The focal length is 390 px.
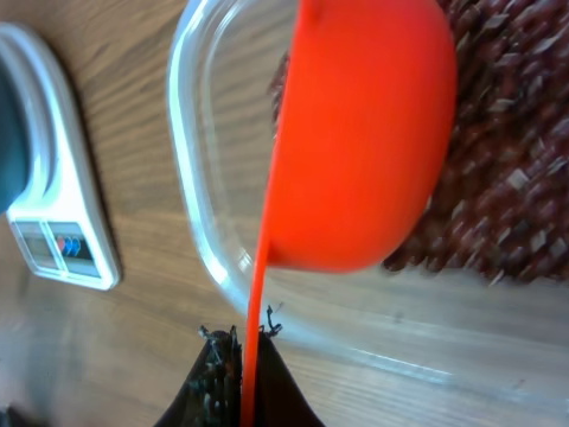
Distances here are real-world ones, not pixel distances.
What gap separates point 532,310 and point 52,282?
1.393 feet

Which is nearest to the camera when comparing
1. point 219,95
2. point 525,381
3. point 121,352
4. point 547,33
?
point 547,33

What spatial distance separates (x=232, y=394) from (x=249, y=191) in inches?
6.13

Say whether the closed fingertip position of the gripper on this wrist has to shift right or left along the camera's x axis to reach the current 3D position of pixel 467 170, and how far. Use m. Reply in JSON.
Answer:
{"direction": "right", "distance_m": 0.066}

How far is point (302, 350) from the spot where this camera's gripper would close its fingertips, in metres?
0.137

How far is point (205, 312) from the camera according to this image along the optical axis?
0.861 ft

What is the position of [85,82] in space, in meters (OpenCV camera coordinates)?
(-0.148, -0.098, 0.272)

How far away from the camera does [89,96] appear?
10.76 inches

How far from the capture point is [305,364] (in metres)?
0.224

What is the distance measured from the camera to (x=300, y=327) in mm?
219

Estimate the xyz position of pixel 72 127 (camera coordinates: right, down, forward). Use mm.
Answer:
(-158, -64, 272)

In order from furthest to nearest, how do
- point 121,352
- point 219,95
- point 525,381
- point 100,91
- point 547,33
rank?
point 121,352, point 100,91, point 219,95, point 525,381, point 547,33

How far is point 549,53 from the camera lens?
0.369 ft

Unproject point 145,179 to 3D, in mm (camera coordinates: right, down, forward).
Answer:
(-98, -24, 262)

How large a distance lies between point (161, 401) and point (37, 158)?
0.227 metres

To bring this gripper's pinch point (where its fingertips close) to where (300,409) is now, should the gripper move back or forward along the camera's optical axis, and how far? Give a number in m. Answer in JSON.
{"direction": "back", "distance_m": 0.036}

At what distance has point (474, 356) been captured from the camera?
17.0 cm

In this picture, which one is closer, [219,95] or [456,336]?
[456,336]

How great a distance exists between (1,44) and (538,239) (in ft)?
1.093

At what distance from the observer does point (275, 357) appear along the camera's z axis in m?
0.077

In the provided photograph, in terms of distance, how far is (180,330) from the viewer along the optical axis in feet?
0.933

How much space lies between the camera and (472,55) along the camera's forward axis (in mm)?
125

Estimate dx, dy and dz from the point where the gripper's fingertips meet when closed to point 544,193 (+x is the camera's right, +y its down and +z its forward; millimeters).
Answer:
(81, -40, 18)

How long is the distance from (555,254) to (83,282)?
0.331 m

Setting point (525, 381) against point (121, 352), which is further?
point (121, 352)

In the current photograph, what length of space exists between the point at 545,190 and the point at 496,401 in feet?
0.341
